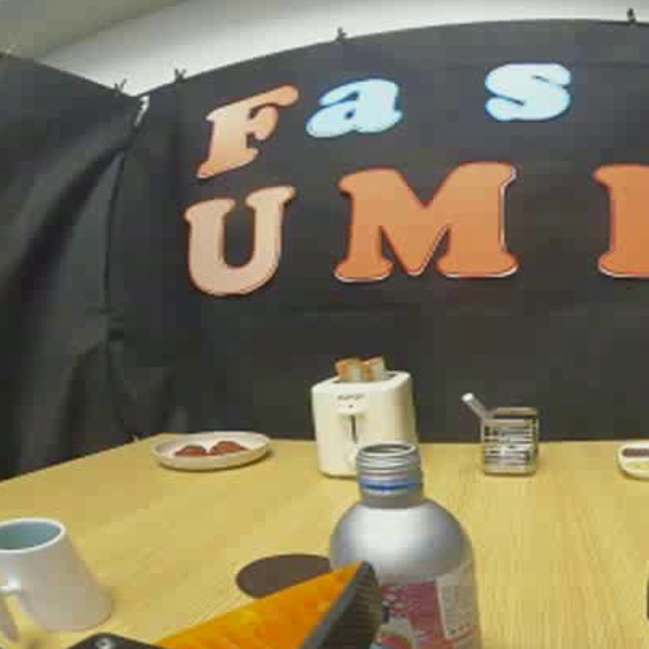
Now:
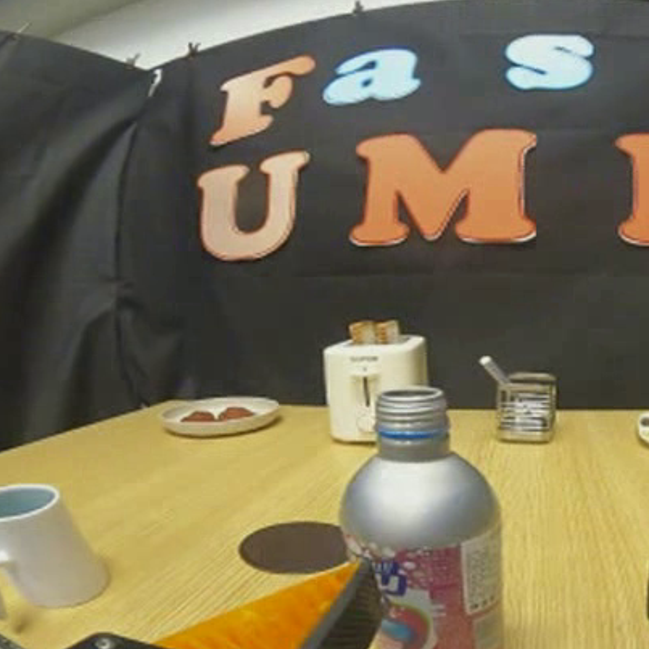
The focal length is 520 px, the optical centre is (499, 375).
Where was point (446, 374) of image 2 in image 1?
[431, 410]
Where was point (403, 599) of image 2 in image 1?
[387, 626]
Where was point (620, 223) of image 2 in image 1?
[599, 255]
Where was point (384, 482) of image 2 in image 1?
[366, 525]
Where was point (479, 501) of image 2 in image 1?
[452, 542]
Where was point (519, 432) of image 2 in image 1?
[503, 465]
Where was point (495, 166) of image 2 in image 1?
[475, 200]
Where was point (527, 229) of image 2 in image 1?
[508, 264]
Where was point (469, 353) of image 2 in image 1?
[452, 389]
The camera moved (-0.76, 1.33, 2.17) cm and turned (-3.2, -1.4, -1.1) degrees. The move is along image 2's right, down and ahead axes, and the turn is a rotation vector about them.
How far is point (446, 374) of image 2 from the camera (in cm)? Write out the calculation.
Same point in image 1: (431, 410)
Lens distortion: small
Corrected for the turn = (431, 410) rotated by (3.2, 1.4, 1.1) degrees = (444, 380)
Shift in y = 380 − 374 = 6 px, too small to triangulate
Depth by eye ≈ 98.6 cm
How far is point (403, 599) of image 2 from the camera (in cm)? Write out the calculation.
Same point in image 1: (387, 626)
Lens distortion: too large to triangulate
Depth by eye ≈ 19.9 cm
